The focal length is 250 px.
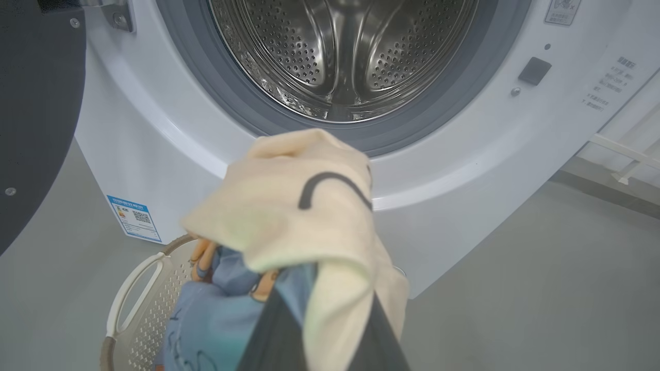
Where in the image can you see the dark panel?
[36,103]

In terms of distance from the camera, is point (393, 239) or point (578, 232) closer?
point (393, 239)

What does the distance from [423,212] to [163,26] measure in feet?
1.162

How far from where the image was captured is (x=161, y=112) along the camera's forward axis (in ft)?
0.945

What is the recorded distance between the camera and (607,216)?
943mm

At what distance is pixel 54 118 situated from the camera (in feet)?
0.611

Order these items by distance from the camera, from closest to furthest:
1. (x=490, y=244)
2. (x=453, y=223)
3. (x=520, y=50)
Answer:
(x=520, y=50) → (x=453, y=223) → (x=490, y=244)

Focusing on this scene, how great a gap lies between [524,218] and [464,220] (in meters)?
0.644

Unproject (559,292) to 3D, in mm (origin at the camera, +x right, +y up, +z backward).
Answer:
(576, -280, -605)

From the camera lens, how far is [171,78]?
26.6 cm

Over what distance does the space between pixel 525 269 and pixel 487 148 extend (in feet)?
1.813

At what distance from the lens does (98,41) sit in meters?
0.236

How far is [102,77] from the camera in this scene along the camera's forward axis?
0.254m

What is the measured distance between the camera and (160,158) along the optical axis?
0.319 metres

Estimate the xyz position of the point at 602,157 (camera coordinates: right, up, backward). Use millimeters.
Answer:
(1363, 114, -1191)

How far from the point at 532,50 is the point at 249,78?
0.318m

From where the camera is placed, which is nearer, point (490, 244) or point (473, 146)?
point (473, 146)

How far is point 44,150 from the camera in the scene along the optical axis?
0.611 ft
